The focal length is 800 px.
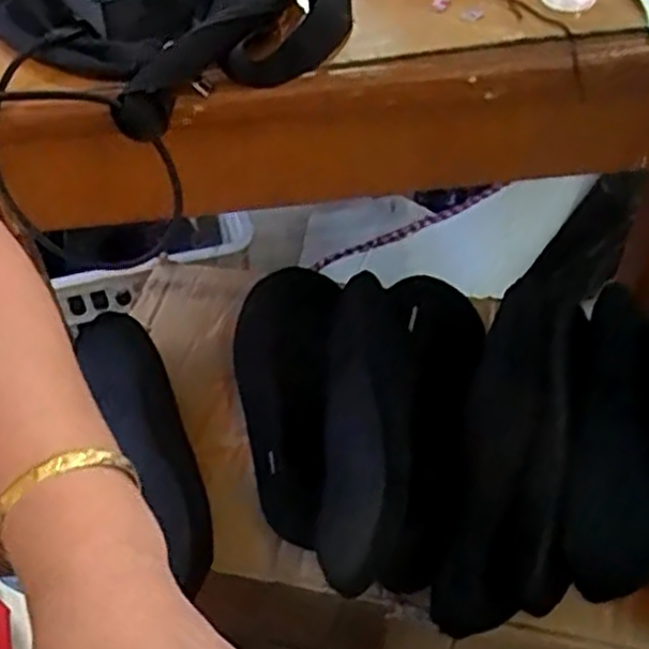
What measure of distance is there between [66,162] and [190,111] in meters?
0.110

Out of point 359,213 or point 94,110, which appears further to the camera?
point 359,213

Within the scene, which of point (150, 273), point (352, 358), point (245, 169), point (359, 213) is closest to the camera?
point (245, 169)

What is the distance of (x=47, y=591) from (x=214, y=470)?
36.8 centimetres

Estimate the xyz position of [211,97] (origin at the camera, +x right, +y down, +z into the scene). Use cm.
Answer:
(-7.2, -14.4, 50.9)

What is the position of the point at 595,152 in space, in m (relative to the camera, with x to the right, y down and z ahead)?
(0.191, -0.121, 0.569)

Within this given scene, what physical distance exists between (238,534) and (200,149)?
29.1cm

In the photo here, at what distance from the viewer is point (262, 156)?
555 mm

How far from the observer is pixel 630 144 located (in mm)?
576

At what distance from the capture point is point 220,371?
27.49 inches

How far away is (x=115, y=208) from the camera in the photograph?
58.7 centimetres

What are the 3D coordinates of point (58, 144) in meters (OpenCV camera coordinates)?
(-0.184, -0.124, 0.546)

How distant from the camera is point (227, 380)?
68.4 cm

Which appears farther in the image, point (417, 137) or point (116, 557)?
point (417, 137)

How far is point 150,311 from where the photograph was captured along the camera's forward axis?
0.788m

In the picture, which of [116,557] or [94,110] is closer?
[116,557]

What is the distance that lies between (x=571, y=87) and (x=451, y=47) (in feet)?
0.266

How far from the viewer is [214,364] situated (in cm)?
70.7

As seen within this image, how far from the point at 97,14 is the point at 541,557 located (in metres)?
0.463

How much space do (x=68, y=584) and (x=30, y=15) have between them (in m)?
0.422

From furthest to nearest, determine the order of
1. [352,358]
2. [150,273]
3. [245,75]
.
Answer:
[150,273] → [352,358] → [245,75]

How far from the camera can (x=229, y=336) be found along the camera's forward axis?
720mm

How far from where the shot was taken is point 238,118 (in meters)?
0.523
